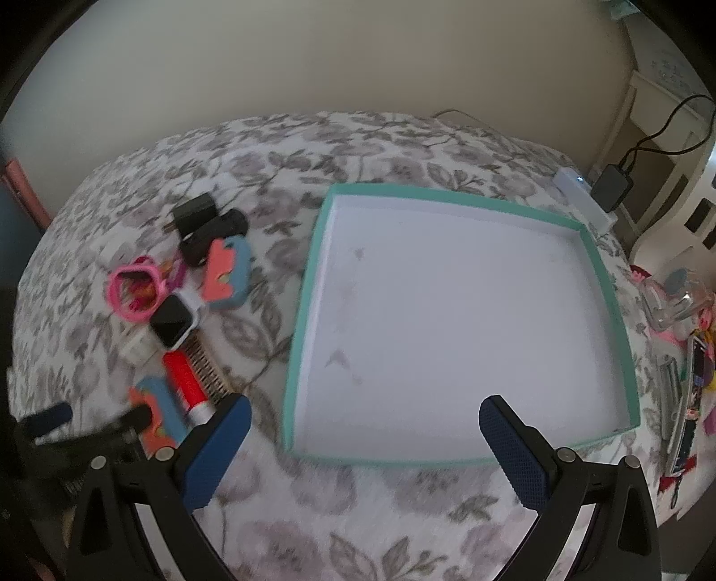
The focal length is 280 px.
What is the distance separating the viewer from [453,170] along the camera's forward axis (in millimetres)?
294

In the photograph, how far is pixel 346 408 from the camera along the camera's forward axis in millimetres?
176

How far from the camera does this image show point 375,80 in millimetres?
348

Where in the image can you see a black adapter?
(611, 185)

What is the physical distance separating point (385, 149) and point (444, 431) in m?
0.332

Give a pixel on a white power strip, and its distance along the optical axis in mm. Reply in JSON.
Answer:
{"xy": [581, 196], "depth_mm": 269}

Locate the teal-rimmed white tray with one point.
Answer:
[601, 291]

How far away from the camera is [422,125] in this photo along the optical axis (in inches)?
14.05

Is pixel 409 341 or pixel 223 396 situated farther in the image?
pixel 409 341

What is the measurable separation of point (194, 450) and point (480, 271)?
0.776 ft

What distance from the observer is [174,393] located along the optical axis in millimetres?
178

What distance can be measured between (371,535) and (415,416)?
0.290 feet

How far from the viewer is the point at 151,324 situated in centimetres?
15.8

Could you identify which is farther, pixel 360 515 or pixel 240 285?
pixel 240 285

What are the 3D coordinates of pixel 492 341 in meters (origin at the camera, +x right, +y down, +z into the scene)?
(0.100, 0.020, 0.196)

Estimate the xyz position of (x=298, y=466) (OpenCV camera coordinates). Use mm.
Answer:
(-42, 100, 159)

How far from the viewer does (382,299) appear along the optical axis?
212 mm

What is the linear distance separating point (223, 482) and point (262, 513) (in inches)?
1.38

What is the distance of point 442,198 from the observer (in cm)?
23.9

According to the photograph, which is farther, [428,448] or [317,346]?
[317,346]
